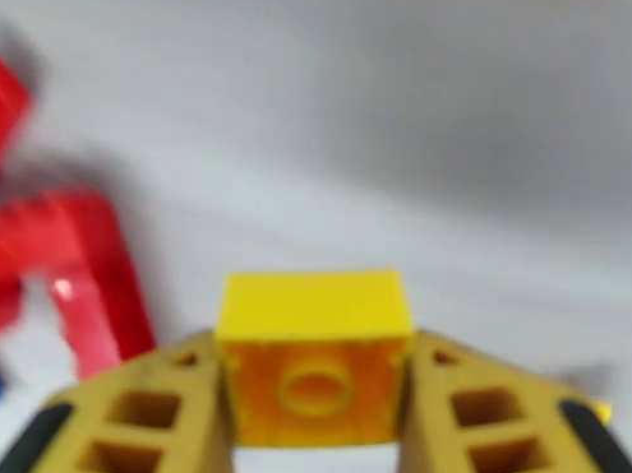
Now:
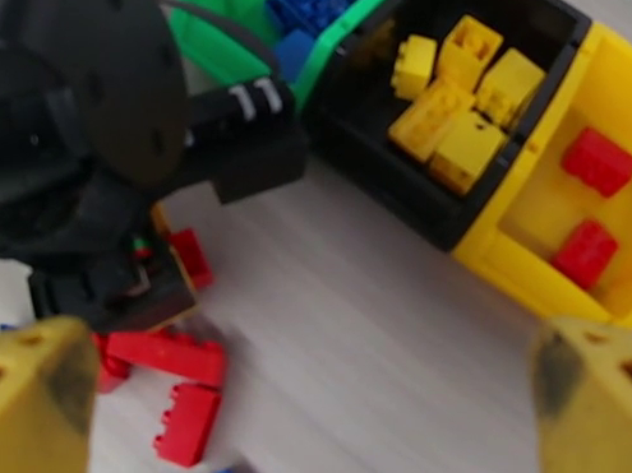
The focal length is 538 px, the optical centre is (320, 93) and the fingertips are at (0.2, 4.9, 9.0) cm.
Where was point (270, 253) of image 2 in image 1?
[82, 4]
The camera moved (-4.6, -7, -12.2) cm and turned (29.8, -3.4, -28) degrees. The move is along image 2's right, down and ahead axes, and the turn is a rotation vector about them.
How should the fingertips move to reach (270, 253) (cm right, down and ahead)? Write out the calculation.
Match in image 1: (82, 4)
Lens distortion: small
With the camera's turn undone = (82, 4) rotated by (-29.8, 3.4, 28) degrees = (119, 184)
Disparity in x = 119 - 270 = -151 px
Pixels from centre = 119 - 320 = -201 px
Depth = (focal length * move right - pixels from centre * move ahead) / disparity = (538 * (-4.6) - (-201) * (-12.2)) / (-151) = (-2474.8 - 2452.2) / (-151) = -4927 / (-151) = 32.6 cm
Right of the camera ~ -3.2 cm
Down from the camera ~ 10.0 cm
Offset = (right, down, depth) - fingertips = (-3.2, 10.0, 32.6) - (0.2, 4.9, 9.0) = (-3.4, 5.1, 23.6) cm
Between the fingers? no
